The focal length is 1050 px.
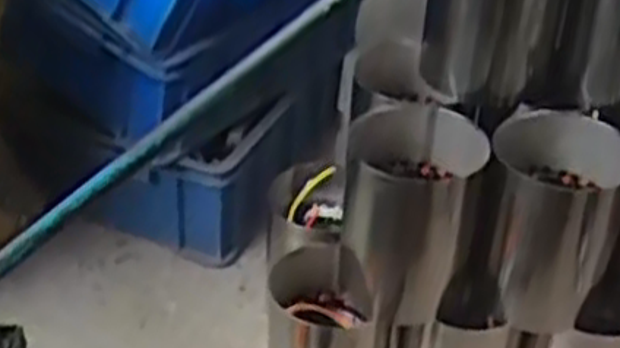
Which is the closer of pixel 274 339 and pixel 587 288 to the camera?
pixel 274 339

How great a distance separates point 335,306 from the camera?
1087 mm

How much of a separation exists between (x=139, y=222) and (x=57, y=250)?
0.372ft

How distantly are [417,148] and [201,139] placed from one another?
13.18 inches

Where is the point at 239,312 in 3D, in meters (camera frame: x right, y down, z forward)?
(-0.084, 0.164, 1.243)

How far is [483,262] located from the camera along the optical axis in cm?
101.4

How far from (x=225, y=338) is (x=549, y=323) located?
0.37 meters

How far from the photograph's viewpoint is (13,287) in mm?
1245

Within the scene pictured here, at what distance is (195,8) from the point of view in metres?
1.08

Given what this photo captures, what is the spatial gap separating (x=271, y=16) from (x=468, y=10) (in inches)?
12.61

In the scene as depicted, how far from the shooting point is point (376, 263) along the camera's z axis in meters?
0.94

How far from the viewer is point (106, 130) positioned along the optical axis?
1.21 metres

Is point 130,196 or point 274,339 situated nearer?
point 274,339

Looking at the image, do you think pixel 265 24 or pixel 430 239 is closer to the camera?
pixel 430 239

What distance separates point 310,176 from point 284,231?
0.11 m

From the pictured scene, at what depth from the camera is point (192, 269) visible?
1.27 meters

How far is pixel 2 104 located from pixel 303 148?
398mm

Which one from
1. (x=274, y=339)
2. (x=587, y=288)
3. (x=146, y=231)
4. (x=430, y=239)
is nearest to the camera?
(x=430, y=239)

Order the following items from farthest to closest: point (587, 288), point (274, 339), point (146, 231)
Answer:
point (146, 231) > point (587, 288) > point (274, 339)

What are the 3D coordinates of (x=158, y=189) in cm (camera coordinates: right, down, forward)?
(-17.7, 1.8, 122.8)

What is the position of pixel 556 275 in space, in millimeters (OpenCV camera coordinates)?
(261, 108, 1125)

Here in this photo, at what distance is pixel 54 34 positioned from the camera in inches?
46.63

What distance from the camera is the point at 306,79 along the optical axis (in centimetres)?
133.9
